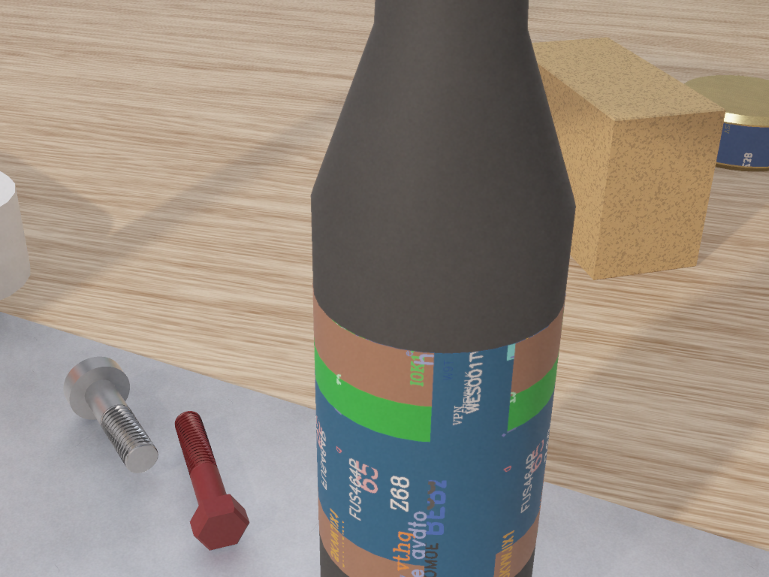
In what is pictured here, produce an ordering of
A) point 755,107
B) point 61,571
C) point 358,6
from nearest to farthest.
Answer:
point 61,571 → point 755,107 → point 358,6

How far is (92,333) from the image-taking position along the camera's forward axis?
0.451 metres

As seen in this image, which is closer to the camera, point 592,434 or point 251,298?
point 592,434

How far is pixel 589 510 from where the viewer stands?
1.125 feet

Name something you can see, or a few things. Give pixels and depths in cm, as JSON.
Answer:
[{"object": "bolt", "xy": [215, 506], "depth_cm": 32.0}]

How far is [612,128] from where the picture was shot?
0.459 m

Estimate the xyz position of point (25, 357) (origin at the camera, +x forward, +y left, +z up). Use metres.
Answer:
(0.417, 0.147, -0.028)

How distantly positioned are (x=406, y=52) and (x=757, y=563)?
0.701 feet

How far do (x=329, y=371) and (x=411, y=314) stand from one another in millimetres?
33

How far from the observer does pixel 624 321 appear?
18.34 inches

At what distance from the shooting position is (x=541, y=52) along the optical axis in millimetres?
540

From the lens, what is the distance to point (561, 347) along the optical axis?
0.446m

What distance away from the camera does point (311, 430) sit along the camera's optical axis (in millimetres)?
378

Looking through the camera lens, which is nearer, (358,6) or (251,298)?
(251,298)

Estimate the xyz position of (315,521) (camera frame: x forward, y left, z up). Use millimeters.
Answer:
(337, 23, -77)

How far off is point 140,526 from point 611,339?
0.224 m

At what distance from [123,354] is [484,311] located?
0.245 m

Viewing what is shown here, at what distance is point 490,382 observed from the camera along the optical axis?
223 mm
